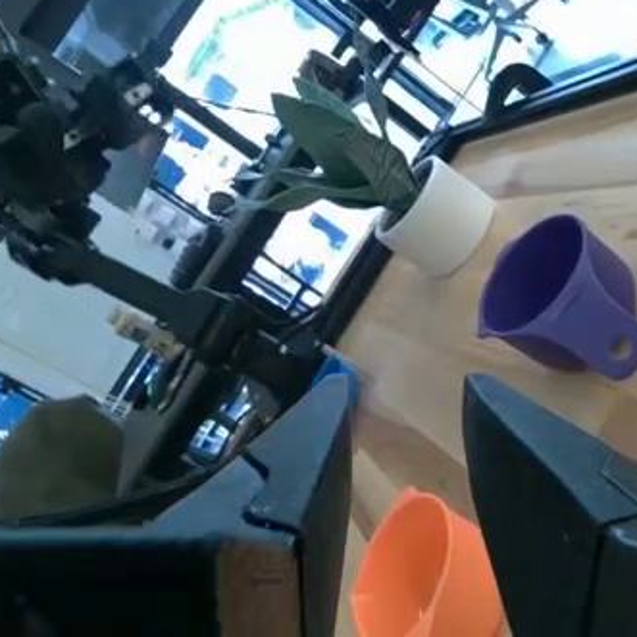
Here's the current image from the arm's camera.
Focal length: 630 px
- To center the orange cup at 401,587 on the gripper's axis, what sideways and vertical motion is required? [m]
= right: 0.015; down: 0.221
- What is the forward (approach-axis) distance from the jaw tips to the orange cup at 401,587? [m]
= 0.172
